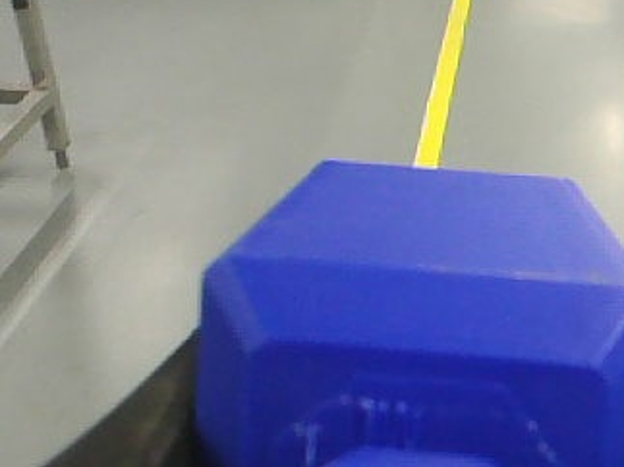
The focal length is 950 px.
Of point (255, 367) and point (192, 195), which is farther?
point (192, 195)

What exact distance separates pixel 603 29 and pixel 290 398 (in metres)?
2.84

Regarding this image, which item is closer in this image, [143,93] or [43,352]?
[43,352]

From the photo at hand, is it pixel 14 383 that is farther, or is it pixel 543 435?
pixel 14 383

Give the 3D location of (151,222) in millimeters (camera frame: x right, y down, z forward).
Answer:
(-323, -24, 2030)

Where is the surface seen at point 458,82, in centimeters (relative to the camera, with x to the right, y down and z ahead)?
(38.5, -39.9, 248.5)

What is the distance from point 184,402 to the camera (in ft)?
0.32

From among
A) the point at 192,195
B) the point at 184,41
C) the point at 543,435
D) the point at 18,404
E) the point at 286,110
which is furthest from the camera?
the point at 184,41

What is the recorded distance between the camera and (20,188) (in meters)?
2.19

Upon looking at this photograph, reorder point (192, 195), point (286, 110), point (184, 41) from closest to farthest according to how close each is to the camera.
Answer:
point (192, 195), point (286, 110), point (184, 41)

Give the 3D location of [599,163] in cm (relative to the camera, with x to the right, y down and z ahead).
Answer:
(64.3, -15.5, 208.9)

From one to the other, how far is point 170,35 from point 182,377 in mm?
2860

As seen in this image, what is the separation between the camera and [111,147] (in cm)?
231.4

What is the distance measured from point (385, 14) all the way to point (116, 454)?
2924 mm

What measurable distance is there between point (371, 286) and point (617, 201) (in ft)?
6.48

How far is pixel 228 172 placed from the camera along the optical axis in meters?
2.18

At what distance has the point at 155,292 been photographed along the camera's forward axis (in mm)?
1836

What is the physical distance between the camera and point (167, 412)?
95 mm

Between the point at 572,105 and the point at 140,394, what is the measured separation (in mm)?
2355

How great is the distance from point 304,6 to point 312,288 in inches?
118.83

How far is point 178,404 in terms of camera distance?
0.317 ft

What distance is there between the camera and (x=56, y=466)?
0.09 meters

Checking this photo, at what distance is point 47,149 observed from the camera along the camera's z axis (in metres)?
2.23
